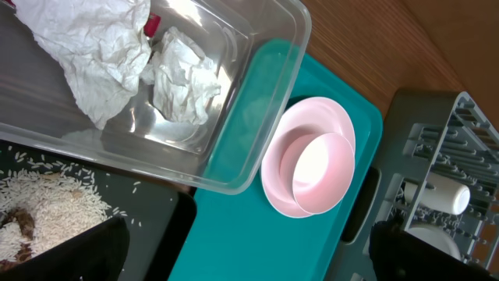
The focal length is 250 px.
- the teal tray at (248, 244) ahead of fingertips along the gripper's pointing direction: 20.1 centimetres
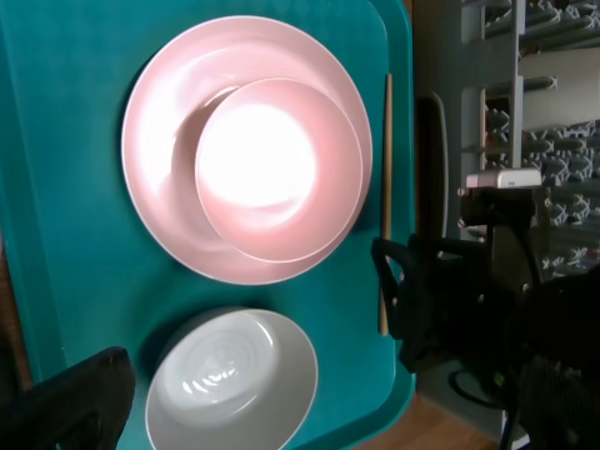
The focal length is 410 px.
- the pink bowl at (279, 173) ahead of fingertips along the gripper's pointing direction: 22.6 centimetres
